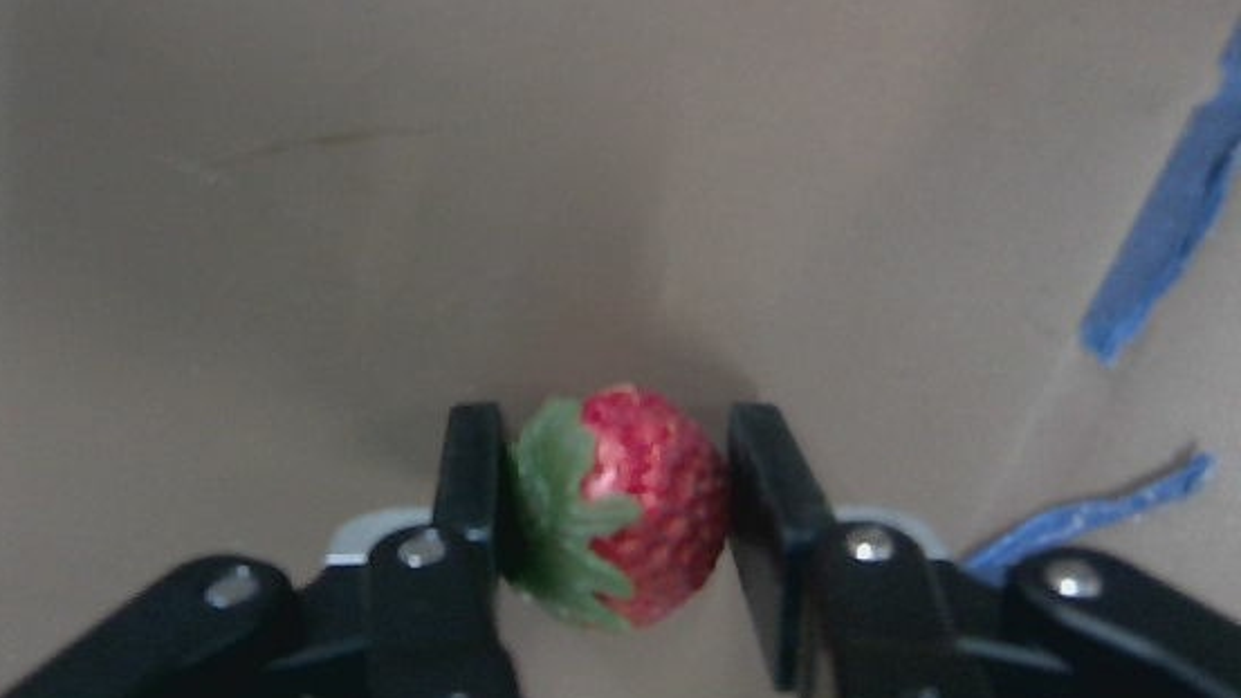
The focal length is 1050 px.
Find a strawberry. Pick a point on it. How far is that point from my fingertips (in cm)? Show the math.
Where the fingertips would meet: pixel (616, 477), depth ~ 15.9 cm
Strawberry: pixel (620, 479), depth ~ 13.6 cm
Forward = object depth - fingertip depth = 13.6 - 15.9 = -2.3 cm
Right of the fingertips ~ -0.1 cm
Down from the fingertips ~ -0.6 cm
Straight-line distance = sqrt(forward**2 + right**2 + down**2) = sqrt((-2.3)**2 + (-0.1)**2 + (-0.6)**2) = 2.4 cm
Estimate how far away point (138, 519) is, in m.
0.166
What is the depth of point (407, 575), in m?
0.108
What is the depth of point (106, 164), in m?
0.146
